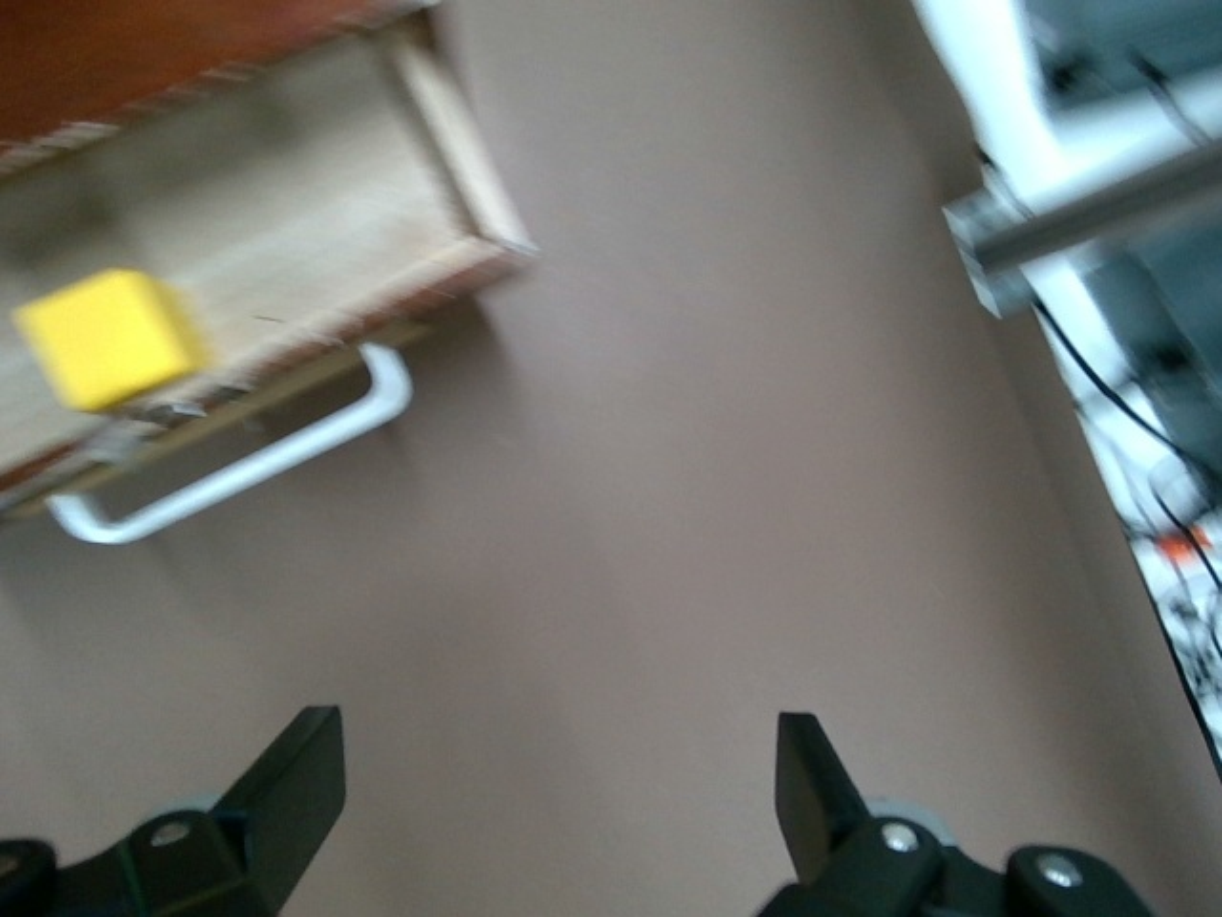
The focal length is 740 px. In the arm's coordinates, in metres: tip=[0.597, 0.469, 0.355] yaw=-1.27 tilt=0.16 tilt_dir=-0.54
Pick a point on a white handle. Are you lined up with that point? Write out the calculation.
White handle: pixel (388, 396)
Where the gripper would land: (533, 544)
Error right in the image ≈ -0.074 m
Error up in the image ≈ 0.093 m
Image right, in the arm's axes = (cos(yaw), sin(yaw)) = (cos(-1.27), sin(-1.27)) = (0.296, -0.955)
Image up, in the arm's axes = (-sin(yaw), cos(yaw)) = (0.955, 0.296)
Move = error right * image right + error up * image up = -0.074 * (0.296, -0.955) + 0.093 * (0.955, 0.296) = (0.067, 0.098) m
Target = tip + move = (0.597, 0.469) + (0.067, 0.098) = (0.664, 0.567) m
Length of the move = sqrt(0.067^2 + 0.098^2) = 0.119 m
Lined up (within 0.02 m)? 0.119 >= 0.02, so no
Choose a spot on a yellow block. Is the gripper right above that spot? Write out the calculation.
Yellow block: pixel (111, 335)
Where the gripper would land: (533, 544)
Error right in the image ≈ -0.189 m
Error up in the image ≈ 0.118 m
Image right, in the arm's axes = (cos(yaw), sin(yaw)) = (cos(-1.27), sin(-1.27)) = (0.296, -0.955)
Image up, in the arm's axes = (-sin(yaw), cos(yaw)) = (0.955, 0.296)
Move = error right * image right + error up * image up = -0.189 * (0.296, -0.955) + 0.118 * (0.955, 0.296) = (0.057, 0.215) m
Target = tip + move = (0.597, 0.469) + (0.057, 0.215) = (0.654, 0.684) m
Length of the move = sqrt(0.057^2 + 0.215^2) = 0.222 m
Lined up (within 0.02 m)? 0.222 >= 0.02, so no
